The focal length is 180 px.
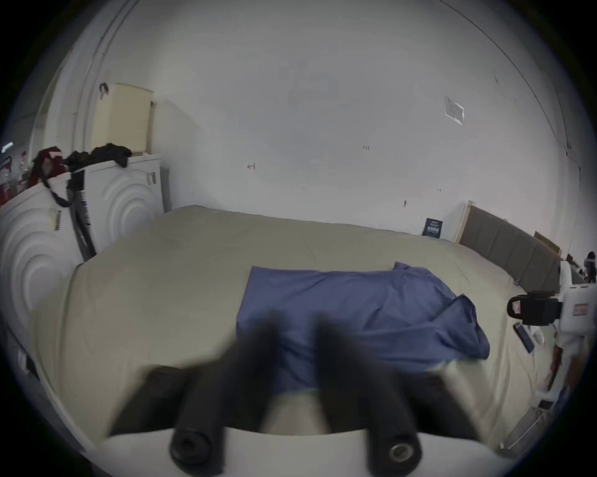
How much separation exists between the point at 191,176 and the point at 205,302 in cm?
97.6

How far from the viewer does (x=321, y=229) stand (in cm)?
85.6

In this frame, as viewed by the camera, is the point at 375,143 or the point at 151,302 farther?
the point at 375,143

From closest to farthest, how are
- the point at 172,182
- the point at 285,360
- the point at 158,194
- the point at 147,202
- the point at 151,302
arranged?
the point at 285,360, the point at 151,302, the point at 147,202, the point at 158,194, the point at 172,182

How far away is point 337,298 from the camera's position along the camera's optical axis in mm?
401

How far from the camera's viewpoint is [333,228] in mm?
889

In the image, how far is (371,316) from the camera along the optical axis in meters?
0.35

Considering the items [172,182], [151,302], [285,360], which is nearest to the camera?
[285,360]

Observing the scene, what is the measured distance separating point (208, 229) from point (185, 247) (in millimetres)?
176

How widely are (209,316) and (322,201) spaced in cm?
86.6

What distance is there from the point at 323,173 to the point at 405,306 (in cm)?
80.6

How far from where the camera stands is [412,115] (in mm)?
767

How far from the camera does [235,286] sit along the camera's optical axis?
0.41 meters

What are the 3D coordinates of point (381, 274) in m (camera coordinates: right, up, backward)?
(0.253, -0.109, -0.494)

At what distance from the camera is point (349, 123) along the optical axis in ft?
2.72

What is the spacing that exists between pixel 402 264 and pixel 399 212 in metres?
0.64

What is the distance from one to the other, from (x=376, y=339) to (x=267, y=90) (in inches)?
47.08

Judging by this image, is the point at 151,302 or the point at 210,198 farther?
the point at 210,198

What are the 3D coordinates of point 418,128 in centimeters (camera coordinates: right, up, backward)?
(74.8, 69.8, -79.6)

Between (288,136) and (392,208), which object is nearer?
(288,136)

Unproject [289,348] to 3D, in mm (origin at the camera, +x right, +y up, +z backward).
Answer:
(-18, -193, -273)

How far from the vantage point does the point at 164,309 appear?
292 millimetres

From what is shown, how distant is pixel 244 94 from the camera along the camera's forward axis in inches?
30.14
